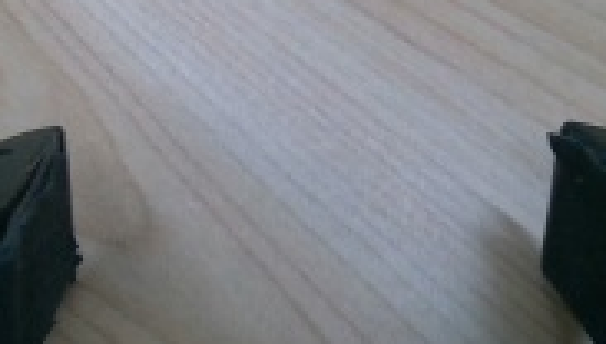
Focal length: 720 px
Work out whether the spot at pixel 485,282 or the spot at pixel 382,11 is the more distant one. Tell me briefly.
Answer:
It would be the spot at pixel 382,11.
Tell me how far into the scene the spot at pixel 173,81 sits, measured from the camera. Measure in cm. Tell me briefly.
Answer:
It's 11.9 centimeters away.
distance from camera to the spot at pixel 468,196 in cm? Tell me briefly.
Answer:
About 11.3 centimeters from the camera.
